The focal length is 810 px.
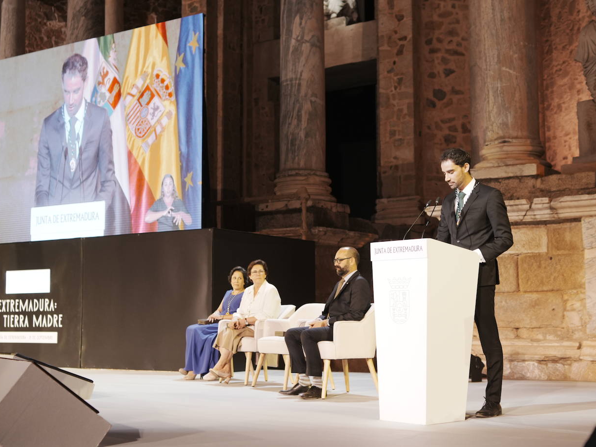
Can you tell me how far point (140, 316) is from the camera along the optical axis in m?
8.83

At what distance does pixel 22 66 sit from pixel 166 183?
9.96ft

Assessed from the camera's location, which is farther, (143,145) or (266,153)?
(266,153)

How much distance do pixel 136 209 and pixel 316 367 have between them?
14.7 feet

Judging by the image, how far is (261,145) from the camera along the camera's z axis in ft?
48.4

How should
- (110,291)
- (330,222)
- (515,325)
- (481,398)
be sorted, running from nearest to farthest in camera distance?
(481,398) < (515,325) < (110,291) < (330,222)

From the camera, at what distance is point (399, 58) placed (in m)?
12.6

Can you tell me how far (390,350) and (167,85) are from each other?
6119mm

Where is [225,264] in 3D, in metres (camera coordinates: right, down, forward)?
(-0.78, 0.44, 8.61)

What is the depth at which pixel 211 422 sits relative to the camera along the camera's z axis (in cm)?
409

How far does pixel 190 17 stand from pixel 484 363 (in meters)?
5.02

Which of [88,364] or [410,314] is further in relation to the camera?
[88,364]

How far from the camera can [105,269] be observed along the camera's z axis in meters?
9.09

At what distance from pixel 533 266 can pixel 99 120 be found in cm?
549

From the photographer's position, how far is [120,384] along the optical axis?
6.75m

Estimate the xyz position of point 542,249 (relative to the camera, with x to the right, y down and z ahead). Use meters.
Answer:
(2.14, 0.22, 7.10)

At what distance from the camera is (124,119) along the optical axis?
9.63m

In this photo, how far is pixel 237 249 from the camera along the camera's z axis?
28.9 feet

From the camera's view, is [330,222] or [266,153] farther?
[266,153]

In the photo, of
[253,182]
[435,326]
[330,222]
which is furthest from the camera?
[253,182]

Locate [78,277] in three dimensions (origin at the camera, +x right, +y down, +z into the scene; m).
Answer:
(-2.53, 0.63, 9.28)

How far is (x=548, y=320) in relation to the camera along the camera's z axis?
6.94m

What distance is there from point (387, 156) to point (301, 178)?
5.97ft
